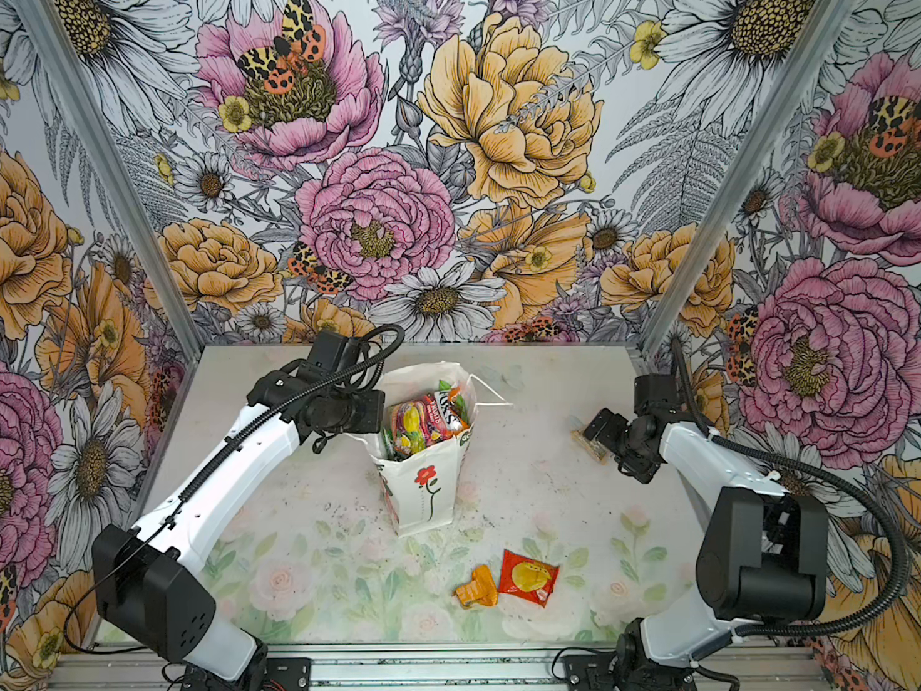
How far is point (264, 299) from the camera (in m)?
1.150
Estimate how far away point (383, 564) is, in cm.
87.5
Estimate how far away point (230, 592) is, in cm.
84.4
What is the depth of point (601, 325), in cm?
124.0
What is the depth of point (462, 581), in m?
0.856
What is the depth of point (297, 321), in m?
1.202
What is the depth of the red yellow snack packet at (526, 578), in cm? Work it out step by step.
Opposite edges: (499, 570), (554, 587)
Physical size ≈ 9.8 cm
Size in pixels = √((554 - 499)² + (587 - 570)²) = 58 px
Focal length ≈ 480 px
Distance from the camera = focal length · physical size / size in pixels = 480 · 9.8 / 58 = 81.1 cm
